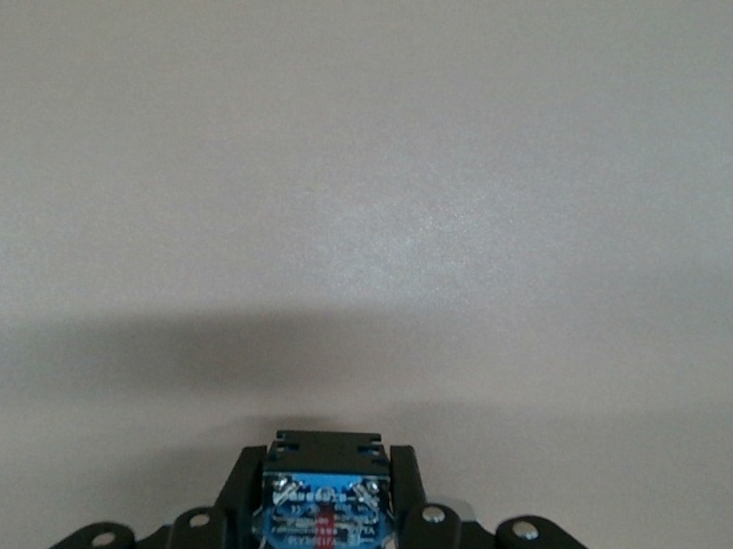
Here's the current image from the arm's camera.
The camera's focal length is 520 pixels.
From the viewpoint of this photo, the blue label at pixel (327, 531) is 13 centimetres away.
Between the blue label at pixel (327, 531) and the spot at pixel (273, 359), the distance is 8 centimetres.
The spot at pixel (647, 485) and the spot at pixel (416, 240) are 14 centimetres apart.
